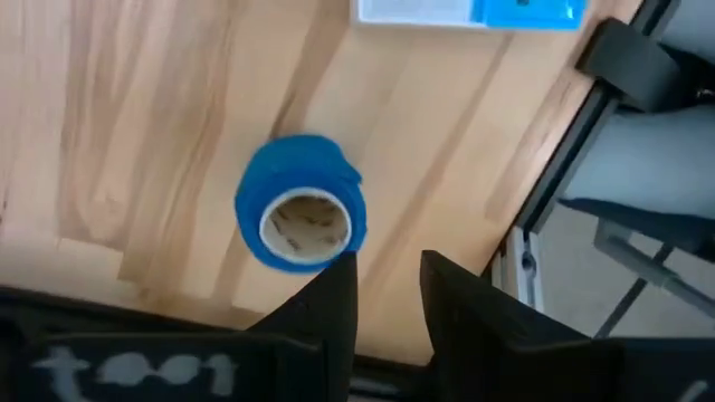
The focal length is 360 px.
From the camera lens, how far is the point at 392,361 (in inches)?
9.36

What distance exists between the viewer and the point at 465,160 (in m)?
0.190

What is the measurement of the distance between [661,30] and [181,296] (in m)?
0.282

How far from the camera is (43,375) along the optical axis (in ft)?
0.114

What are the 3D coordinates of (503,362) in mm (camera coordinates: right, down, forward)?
(24, 26, 59)

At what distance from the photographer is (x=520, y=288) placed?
0.199m

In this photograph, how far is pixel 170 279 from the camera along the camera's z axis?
18.3 centimetres

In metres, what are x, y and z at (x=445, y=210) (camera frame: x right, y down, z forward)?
(0.047, 0.003, 0.200)

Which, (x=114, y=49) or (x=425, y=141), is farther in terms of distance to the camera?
(x=425, y=141)

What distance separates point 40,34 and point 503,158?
209mm

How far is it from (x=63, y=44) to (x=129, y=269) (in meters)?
0.102

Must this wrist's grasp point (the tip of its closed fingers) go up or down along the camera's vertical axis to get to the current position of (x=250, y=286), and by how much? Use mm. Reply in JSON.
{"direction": "down", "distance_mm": 25}

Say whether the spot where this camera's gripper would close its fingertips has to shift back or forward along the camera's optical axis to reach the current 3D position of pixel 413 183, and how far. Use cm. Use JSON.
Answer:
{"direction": "forward", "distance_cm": 8.0}

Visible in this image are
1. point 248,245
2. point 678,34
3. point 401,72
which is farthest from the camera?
point 678,34

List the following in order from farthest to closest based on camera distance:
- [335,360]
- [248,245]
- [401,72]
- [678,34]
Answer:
[678,34]
[401,72]
[248,245]
[335,360]

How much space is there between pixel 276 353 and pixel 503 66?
17.9cm

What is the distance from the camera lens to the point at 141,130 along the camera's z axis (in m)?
0.154

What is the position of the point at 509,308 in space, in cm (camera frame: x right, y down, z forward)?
(2.9, 2.0, 6.9)

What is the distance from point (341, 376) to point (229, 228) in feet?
0.414

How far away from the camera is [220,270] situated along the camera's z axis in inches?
7.36

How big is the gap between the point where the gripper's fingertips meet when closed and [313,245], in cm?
4.4

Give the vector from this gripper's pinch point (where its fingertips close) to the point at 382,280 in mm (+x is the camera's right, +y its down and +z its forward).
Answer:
(3, 25, 101)

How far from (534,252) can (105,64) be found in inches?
9.14

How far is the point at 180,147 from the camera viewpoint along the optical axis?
0.524 ft

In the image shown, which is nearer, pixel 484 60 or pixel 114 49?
pixel 114 49

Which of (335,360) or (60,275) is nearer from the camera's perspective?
(335,360)

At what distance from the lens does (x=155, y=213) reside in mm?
169
